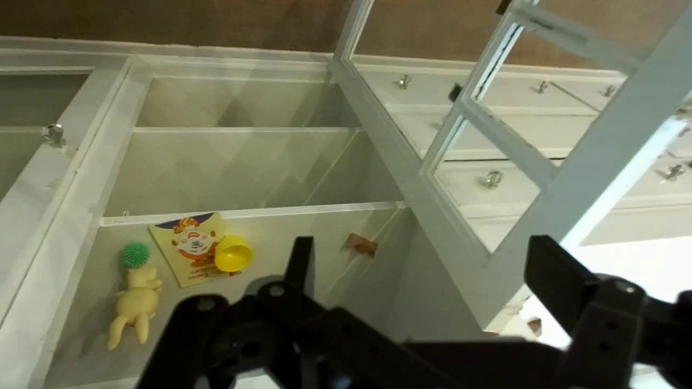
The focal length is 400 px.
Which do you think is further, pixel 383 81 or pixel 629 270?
pixel 383 81

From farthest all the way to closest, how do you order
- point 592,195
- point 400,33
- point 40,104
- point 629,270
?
point 400,33
point 40,104
point 629,270
point 592,195

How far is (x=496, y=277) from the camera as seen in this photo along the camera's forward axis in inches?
17.75

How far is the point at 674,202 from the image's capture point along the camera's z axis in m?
0.754

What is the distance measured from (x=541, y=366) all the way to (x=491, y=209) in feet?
1.946

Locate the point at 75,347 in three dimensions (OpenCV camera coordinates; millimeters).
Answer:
(-482, 266, 700)

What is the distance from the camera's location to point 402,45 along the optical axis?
1.224 m

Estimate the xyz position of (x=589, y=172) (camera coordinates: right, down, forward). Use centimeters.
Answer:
(22.6, -2.4, 37.2)

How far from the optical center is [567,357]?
79mm

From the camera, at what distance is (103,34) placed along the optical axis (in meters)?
1.030

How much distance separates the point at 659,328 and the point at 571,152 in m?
0.322

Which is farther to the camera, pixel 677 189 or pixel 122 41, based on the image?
pixel 122 41

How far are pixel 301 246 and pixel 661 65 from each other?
13.97 inches

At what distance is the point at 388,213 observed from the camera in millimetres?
696

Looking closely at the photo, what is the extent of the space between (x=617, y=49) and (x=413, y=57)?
945mm

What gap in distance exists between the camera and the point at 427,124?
0.868 m

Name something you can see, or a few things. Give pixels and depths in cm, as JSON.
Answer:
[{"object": "yellow bowl", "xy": [232, 254], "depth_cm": 62.9}, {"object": "booklet", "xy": [190, 249], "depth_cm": 63.4}]

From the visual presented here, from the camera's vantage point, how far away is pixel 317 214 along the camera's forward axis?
2.161ft
